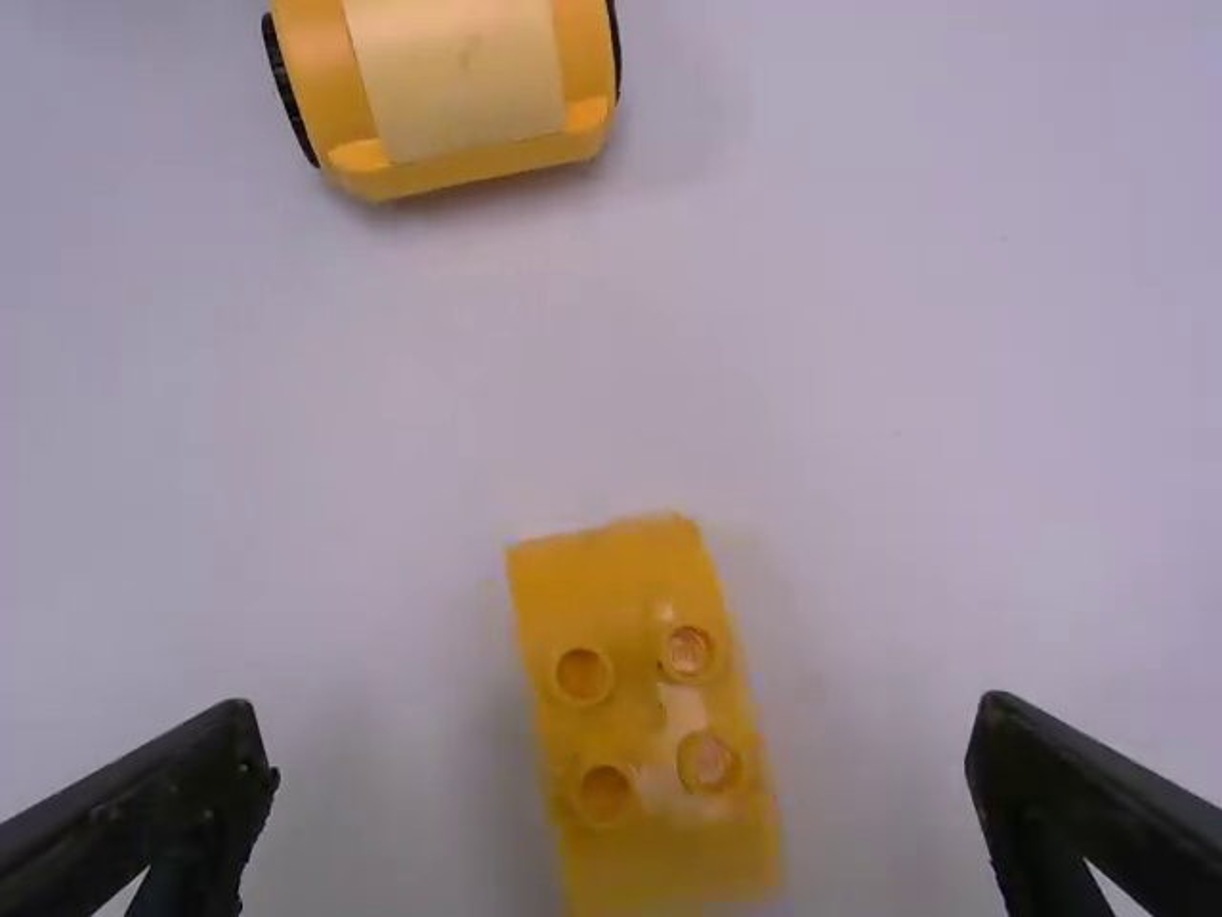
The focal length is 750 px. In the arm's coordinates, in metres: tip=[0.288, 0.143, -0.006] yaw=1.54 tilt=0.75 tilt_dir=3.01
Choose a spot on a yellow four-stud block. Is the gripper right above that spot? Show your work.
Yellow four-stud block: pixel (638, 572)
Spot straight below the gripper: (613, 737)
Offset right in the image ≈ 0.003 m
Offset up in the image ≈ 0.023 m
Image right, in the arm's axes = (cos(yaw), sin(yaw)) = (cos(1.54), sin(1.54)) = (0.031, 1.000)
Image up, in the arm's axes = (-sin(yaw), cos(yaw)) = (-1.000, 0.031)
Move = offset right × image right + offset up × image up = 0.003 × (0.031, 1.000) + 0.023 × (-1.000, 0.031) = (-0.023, 0.004) m
Target = tip + move = (0.288, 0.143) + (-0.023, 0.004) = (0.265, 0.147) m
Length of the move = √((-0.023)² + 0.004²) = 0.023 m
Lined up (within 0.02 m)? 0.023 ≥ 0.02, so no
